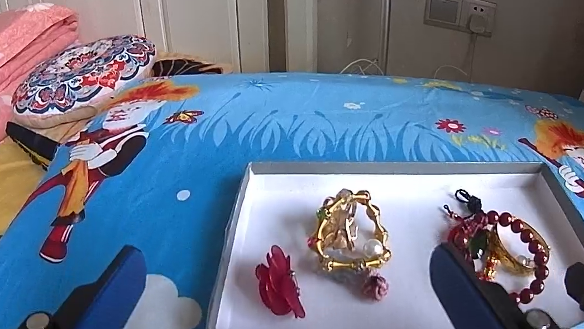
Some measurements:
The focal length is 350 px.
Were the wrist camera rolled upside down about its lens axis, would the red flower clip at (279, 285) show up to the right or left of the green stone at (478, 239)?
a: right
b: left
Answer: a: right
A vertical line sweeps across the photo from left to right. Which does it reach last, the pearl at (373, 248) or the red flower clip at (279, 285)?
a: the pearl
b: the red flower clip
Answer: a: the pearl
